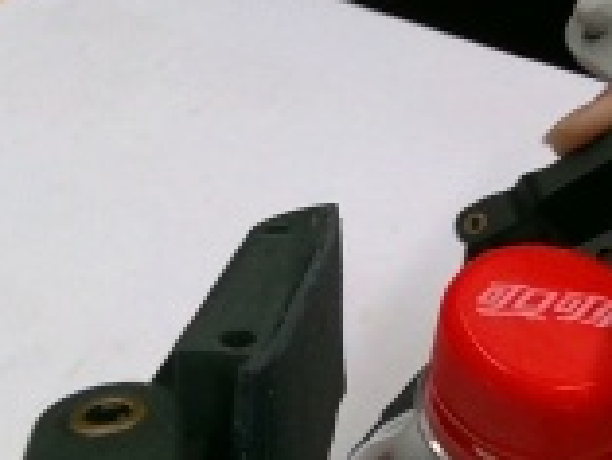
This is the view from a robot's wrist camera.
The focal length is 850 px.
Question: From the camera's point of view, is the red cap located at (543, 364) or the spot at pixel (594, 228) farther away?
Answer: Looks like the spot at pixel (594, 228).

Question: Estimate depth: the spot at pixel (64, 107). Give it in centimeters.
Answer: It's roughly 47.9 centimeters from the lens.

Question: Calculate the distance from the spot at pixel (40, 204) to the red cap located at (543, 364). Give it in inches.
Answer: About 13.8 inches apart.

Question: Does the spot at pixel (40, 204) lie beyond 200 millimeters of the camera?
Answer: yep

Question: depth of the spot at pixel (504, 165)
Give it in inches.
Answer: Close to 17.8 inches.

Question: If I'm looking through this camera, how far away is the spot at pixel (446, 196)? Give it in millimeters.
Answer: 432 millimeters from the camera.

